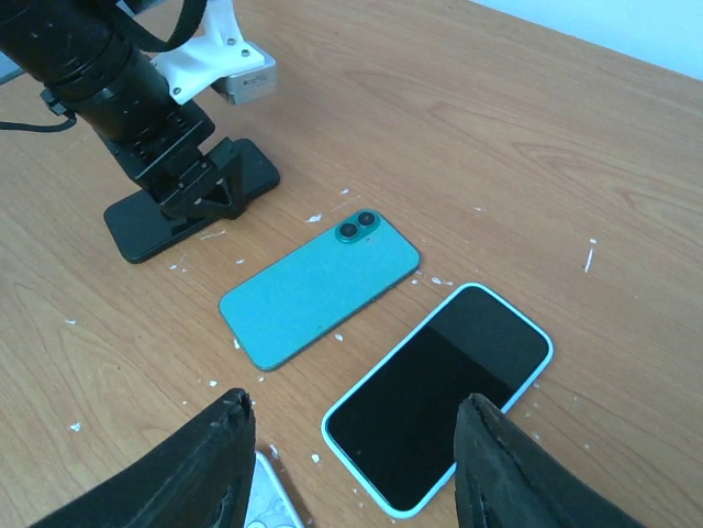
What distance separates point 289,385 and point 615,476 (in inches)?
8.01

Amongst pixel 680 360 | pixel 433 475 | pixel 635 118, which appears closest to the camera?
pixel 433 475

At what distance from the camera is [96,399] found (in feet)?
0.942

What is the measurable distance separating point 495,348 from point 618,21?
415mm

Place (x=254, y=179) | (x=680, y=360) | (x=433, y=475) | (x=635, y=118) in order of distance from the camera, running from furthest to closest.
(x=635, y=118), (x=254, y=179), (x=680, y=360), (x=433, y=475)

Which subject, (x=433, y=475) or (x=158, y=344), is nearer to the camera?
(x=433, y=475)

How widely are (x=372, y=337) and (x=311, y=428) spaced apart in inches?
2.88

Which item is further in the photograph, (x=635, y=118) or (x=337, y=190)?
(x=635, y=118)

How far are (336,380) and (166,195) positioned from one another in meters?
0.171

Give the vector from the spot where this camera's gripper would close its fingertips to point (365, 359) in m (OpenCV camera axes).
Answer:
(0.008, 0.034, 0.198)

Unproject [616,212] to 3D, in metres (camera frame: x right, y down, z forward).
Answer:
(0.218, -0.040, 0.350)

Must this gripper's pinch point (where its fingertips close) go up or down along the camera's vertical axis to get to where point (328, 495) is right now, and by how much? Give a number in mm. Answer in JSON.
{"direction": "down", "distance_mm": 104}

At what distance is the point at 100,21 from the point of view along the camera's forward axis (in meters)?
0.233

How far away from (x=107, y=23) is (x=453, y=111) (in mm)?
306

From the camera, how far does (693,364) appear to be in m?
0.280

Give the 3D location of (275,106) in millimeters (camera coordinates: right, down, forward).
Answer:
(-79, -161, 445)

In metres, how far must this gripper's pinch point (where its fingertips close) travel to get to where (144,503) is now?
0.052

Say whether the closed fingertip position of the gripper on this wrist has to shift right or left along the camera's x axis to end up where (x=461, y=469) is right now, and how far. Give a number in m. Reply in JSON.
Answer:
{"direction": "right", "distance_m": 0.022}

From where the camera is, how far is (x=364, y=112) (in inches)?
17.05

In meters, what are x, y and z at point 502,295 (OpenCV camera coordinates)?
(0.111, 0.024, 0.314)

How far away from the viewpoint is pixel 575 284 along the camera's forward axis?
317 millimetres

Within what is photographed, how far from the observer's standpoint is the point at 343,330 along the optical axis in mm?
306

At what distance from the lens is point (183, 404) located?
0.928 feet

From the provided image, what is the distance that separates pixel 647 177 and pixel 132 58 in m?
0.408

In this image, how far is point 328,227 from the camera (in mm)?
357

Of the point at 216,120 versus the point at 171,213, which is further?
the point at 216,120

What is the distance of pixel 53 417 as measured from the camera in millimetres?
282
